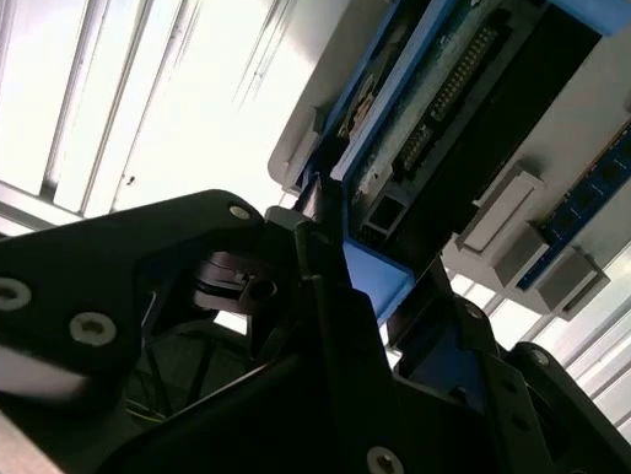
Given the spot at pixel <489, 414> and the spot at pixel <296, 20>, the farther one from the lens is the spot at pixel <296, 20>.
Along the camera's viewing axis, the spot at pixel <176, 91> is 26.5 cm out.
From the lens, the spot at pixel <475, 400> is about 9.0 cm away.
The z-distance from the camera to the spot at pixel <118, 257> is 8.1 cm.
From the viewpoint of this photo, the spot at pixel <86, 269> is 7.6 cm away.
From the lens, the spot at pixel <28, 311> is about 6.5 cm away.
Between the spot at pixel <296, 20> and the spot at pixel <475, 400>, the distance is 21.1 cm.
